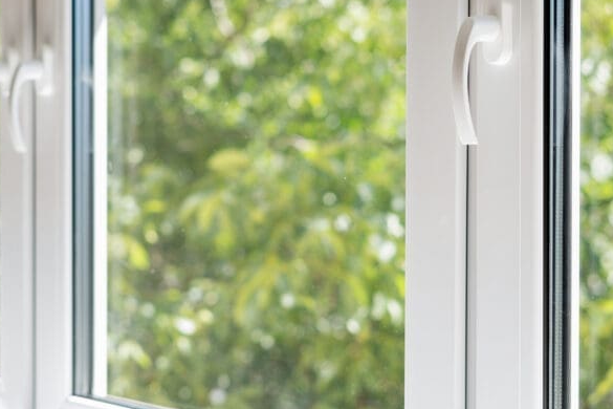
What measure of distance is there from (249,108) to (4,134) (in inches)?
28.3

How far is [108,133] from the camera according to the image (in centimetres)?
127

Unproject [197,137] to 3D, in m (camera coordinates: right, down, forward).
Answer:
(-0.20, -0.12, 1.78)

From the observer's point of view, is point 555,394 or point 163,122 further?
point 163,122

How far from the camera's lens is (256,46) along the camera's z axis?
1.95m

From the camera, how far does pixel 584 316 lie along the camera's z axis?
0.86 m

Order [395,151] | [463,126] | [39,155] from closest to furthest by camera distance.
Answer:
[463,126]
[39,155]
[395,151]

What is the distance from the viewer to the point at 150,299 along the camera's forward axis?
155cm

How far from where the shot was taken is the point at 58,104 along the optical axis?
3.98ft

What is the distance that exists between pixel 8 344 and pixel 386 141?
766 millimetres

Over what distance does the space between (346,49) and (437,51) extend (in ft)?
3.48

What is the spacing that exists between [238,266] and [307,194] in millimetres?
195

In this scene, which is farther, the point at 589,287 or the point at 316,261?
the point at 316,261

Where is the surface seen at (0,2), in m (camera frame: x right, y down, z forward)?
(-0.41, -0.27, 1.29)

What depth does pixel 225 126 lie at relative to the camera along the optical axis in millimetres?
1875

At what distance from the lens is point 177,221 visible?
68.1 inches

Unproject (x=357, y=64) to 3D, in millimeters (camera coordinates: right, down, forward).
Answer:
(98, -268, 1889)

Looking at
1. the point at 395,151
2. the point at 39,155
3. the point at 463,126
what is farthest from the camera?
the point at 395,151

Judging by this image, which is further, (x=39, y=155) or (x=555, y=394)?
(x=39, y=155)

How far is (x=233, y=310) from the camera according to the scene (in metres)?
1.83

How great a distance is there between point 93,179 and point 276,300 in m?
0.69

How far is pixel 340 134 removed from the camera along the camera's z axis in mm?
1876

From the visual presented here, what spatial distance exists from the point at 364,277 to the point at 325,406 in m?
0.26
